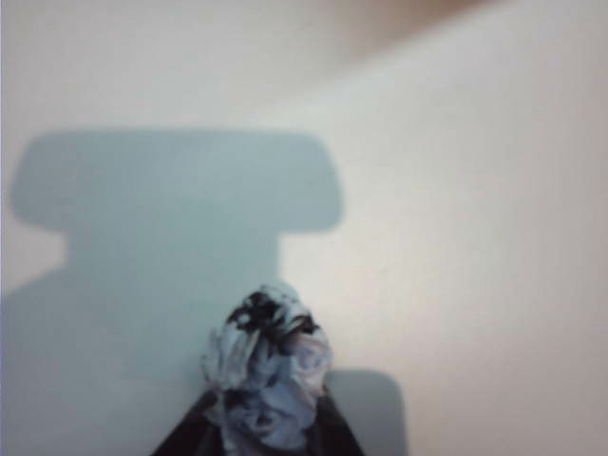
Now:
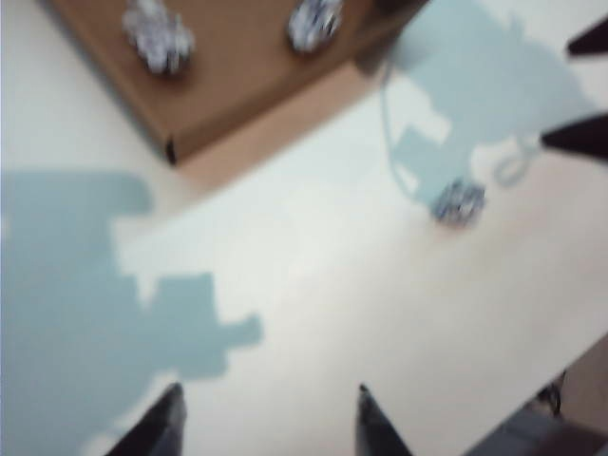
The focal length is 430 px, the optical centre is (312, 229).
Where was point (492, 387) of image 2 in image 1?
out of view
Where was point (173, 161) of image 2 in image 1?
out of view
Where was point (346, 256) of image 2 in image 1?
out of view
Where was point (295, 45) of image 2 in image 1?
out of view
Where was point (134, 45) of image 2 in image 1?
out of view
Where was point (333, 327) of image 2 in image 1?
out of view
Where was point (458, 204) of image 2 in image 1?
out of view
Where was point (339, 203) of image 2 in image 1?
out of view
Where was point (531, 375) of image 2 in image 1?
out of view
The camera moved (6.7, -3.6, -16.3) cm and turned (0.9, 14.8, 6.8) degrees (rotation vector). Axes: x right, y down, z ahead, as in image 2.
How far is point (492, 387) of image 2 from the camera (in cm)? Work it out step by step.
Same point in image 1: out of view, so can't triangulate
Depth by eye ~ 32.9 cm
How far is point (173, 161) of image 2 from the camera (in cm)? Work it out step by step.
Same point in image 1: out of view, so can't triangulate
Depth by eye ~ 27.3 cm
